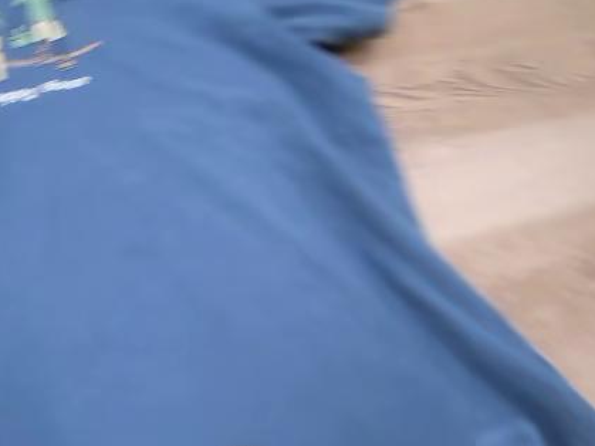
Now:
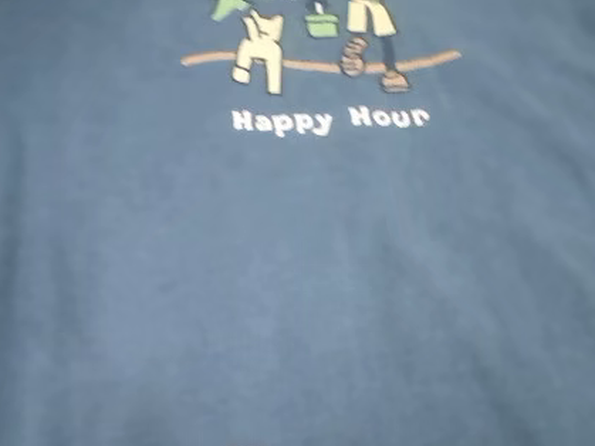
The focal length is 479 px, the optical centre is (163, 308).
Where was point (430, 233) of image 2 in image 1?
[98, 141]
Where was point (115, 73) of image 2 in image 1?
out of view
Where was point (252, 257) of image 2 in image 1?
[5, 175]
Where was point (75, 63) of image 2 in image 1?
out of view
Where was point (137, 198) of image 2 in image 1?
out of view
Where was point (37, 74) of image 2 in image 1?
out of view
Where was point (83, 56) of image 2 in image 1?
out of view
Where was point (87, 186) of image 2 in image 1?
out of view
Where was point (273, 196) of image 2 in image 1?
[11, 140]
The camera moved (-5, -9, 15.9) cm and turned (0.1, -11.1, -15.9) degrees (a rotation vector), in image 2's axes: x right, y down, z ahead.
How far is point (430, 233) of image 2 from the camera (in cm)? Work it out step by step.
In image 1: (98, 141)
Lens distortion: small
Without the rotation = (98, 141) rotated by (-0.1, 11.1, 15.9) degrees = (238, 143)
Shift in x = 238 − 430 = -192 px
Pixels from centre = 238 − 163 = 75 px
Depth = (focal length × move right − pixels from centre × move ahead) ÷ shift = (479 × (-5) − 75 × 15.9) ÷ (-192) = (-2395 − 1192.5) ÷ (-192) = -3587.5 ÷ (-192) = 18.7 cm
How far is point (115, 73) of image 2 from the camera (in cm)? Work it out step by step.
In image 1: out of view, so can't triangulate
Depth ≈ 22.8 cm
